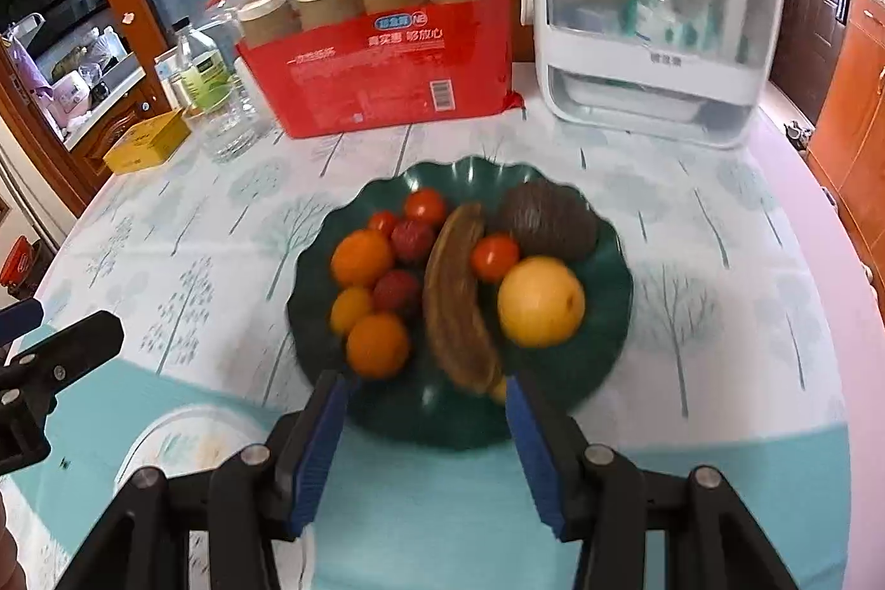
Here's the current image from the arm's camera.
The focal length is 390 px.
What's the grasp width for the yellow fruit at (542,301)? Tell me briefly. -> roughly 5.2 centimetres
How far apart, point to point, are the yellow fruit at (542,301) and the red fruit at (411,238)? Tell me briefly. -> Close to 11.1 centimetres.
